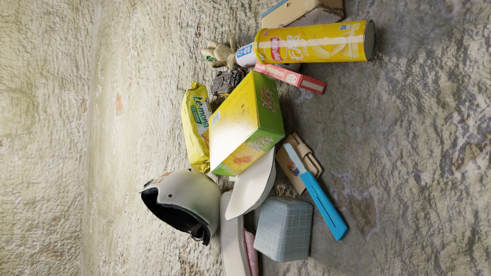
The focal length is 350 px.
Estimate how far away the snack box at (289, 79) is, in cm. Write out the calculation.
Endpoints: (255, 65), (324, 89)
Physical size ≈ 15.4 cm
Size in the image = √((324 − 255)² + (89 − 65)²) = 73 px
Depth = focal length × physical size ÷ size in the image = 350 × 15.4 ÷ 73 = 73.8 cm
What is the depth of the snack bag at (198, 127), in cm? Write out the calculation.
Endpoints: (196, 82), (196, 170)
Physical size ≈ 25.6 cm
Size in the image = 170 − 82 = 88 px
Depth = focal length × physical size ÷ size in the image = 350 × 25.6 ÷ 88 = 101.8 cm
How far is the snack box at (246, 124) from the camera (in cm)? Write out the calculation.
Endpoints: (277, 93), (210, 170)
Physical size ≈ 23.2 cm
Size in the image = √((277 − 210)² + (170 − 93)²) = 102 px
Depth = focal length × physical size ÷ size in the image = 350 × 23.2 ÷ 102 = 79.6 cm
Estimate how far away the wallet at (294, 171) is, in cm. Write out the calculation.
Endpoints: (289, 135), (317, 178)
Physical size ≈ 10.9 cm
Size in the image = √((317 − 289)² + (178 − 135)²) = 51 px
Depth = focal length × physical size ÷ size in the image = 350 × 10.9 ÷ 51 = 74.8 cm
